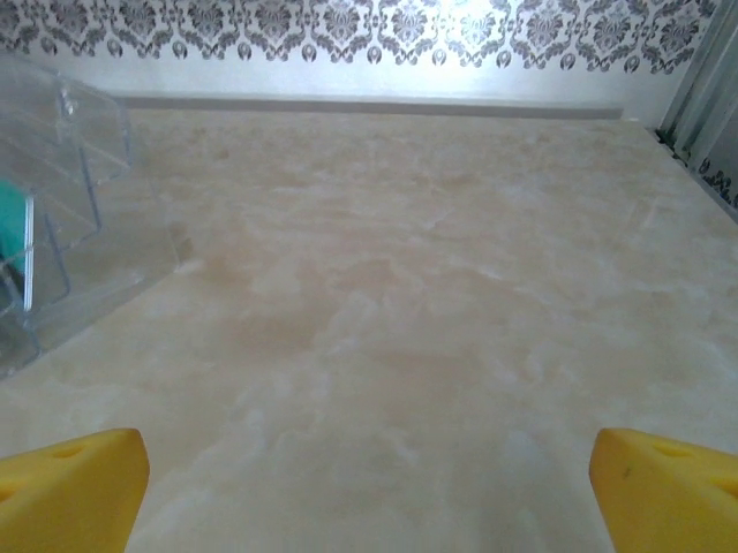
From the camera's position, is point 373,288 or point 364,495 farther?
point 373,288

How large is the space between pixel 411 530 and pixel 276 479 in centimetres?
5.5

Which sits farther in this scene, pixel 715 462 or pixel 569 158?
pixel 569 158

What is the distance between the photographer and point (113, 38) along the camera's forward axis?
15.86 inches

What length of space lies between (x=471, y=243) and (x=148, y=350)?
0.194 meters

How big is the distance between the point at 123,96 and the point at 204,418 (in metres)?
0.378

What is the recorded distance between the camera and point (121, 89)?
43.2 cm

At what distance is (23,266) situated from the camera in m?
0.195

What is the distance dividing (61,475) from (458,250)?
0.242 m

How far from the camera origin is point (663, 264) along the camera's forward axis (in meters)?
0.278

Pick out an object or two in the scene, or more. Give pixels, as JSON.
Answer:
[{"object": "clear plastic case", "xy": [69, 220]}]

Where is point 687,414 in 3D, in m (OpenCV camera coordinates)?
(0.144, 0.060, 0.203)

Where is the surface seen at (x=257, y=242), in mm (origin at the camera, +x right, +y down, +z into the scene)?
(-70, -24, 283)

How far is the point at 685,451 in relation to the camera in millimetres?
79

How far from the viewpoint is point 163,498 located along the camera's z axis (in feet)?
0.559

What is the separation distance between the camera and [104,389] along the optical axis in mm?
203

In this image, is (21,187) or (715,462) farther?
(21,187)

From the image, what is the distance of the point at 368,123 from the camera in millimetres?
410
